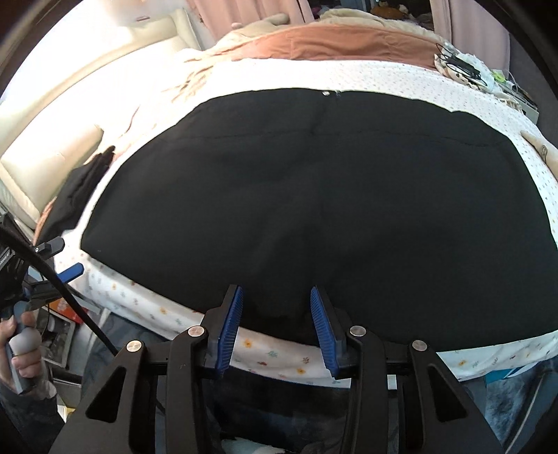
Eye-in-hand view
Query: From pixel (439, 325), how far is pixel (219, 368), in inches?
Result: 5.0 in
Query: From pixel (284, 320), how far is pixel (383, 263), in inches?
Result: 2.8 in
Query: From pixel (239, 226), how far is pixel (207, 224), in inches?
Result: 1.0 in
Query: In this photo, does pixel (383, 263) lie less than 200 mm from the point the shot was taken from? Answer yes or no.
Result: Yes
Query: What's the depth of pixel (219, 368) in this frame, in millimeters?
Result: 63 mm
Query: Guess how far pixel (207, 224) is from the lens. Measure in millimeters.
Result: 160 mm
